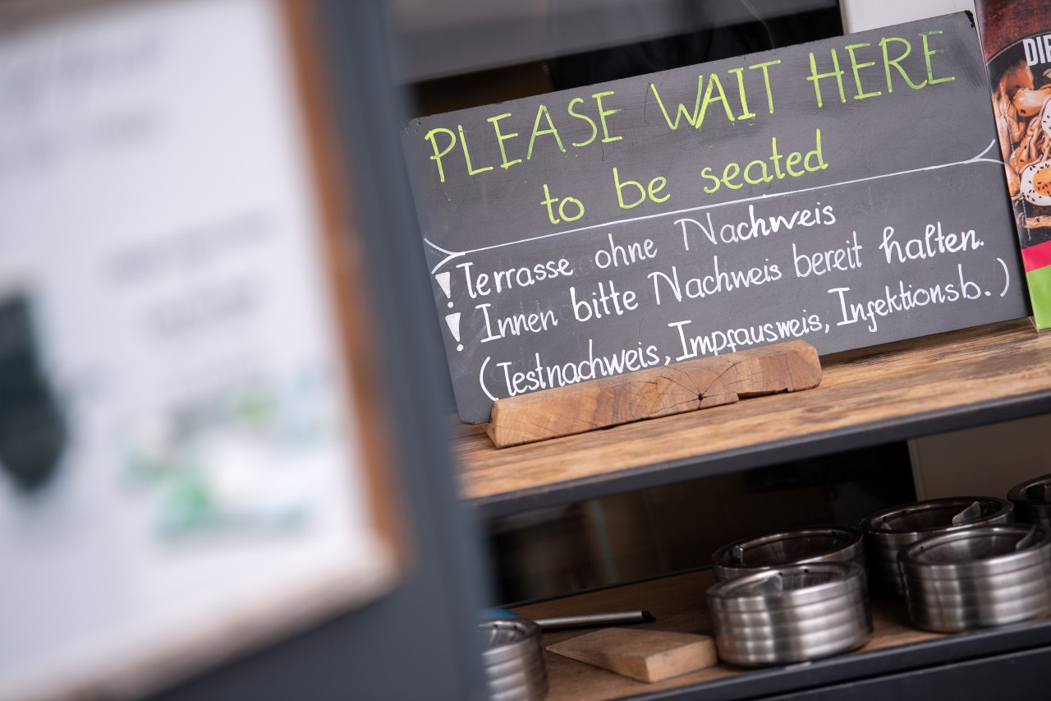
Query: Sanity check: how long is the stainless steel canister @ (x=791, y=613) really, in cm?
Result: Around 9.3 centimetres.
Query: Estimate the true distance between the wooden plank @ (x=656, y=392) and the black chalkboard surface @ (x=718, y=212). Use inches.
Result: Around 5.9 inches.
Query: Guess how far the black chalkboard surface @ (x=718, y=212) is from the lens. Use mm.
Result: Around 965 millimetres.
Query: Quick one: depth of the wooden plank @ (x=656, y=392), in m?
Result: Around 0.907 metres.
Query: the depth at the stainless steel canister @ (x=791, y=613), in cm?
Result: Around 79.2 centimetres.
